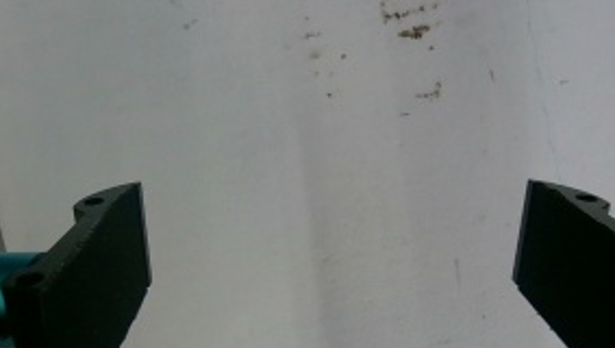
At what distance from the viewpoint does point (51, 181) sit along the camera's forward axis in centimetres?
24.6

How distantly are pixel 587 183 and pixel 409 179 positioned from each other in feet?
0.32

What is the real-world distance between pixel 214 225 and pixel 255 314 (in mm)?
54

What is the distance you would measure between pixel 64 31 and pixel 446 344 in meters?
0.27

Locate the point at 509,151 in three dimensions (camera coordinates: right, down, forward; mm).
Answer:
(108, -12, 260)

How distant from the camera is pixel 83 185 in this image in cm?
24.7

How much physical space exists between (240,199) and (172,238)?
0.04 m

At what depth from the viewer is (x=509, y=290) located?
0.863 feet

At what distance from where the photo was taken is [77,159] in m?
0.25

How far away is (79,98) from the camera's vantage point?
245mm

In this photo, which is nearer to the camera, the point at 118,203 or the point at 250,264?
the point at 118,203

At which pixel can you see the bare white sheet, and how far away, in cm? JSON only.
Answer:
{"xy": [311, 135], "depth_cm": 25.3}

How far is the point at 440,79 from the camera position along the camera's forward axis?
25.6 centimetres

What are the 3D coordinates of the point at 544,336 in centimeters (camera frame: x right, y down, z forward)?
(13.0, 8.9, 26.5)

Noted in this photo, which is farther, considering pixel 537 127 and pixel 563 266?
pixel 537 127

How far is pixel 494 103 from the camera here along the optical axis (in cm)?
25.8

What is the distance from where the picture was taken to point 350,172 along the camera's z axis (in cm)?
25.5
